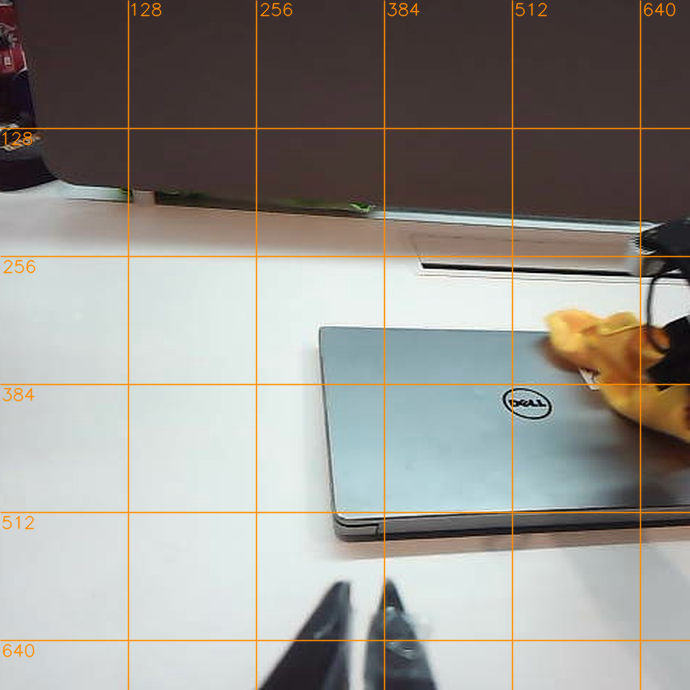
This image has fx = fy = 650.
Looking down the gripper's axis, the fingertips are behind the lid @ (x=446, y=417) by 13.5 inches.
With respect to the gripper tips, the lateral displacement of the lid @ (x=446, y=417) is 0.7 inches to the right.
